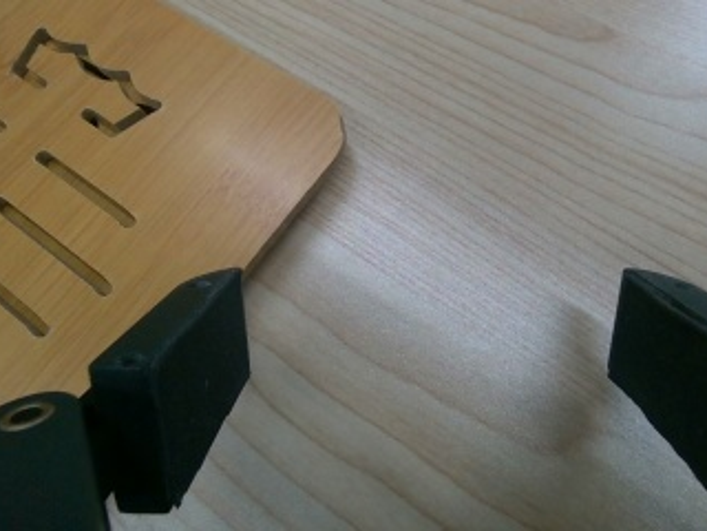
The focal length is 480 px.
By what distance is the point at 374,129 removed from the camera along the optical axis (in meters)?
0.128

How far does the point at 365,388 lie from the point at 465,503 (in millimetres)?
31

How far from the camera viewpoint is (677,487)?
93mm

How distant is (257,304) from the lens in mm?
117

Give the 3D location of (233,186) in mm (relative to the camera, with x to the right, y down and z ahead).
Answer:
(-29, -19, 119)

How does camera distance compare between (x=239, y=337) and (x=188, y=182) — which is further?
(x=188, y=182)

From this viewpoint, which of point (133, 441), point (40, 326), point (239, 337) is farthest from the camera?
point (40, 326)

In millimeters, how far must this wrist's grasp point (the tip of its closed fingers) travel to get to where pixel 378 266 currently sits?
15

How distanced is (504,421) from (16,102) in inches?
5.84

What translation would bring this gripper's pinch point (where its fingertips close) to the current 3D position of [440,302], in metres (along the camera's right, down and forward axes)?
(0.003, 0.000, 0.000)

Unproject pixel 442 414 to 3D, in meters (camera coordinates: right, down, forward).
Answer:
(0.020, 0.033, 0.104)

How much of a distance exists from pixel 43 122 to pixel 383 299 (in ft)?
0.331

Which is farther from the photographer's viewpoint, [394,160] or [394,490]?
[394,160]

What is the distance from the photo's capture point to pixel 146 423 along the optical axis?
0.210 ft

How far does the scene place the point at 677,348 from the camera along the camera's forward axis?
0.070 metres

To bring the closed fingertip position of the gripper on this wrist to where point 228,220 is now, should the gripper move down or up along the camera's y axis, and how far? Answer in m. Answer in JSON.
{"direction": "up", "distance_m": 0.019}

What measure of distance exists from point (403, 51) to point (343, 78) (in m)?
0.019

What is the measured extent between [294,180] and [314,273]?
0.023 meters

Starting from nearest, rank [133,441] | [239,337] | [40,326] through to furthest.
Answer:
[133,441], [239,337], [40,326]

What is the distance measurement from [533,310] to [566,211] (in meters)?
0.027

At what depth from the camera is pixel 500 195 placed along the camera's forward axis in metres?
0.118

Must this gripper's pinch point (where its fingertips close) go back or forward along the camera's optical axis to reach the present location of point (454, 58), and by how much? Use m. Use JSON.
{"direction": "forward", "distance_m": 0.021}

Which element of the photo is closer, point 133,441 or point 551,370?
point 133,441

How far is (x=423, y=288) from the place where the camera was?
0.113 meters

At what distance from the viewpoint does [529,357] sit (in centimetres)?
10.5

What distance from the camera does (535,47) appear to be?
0.131 meters

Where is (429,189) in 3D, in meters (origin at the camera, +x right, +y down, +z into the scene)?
(0.020, -0.019, 0.121)
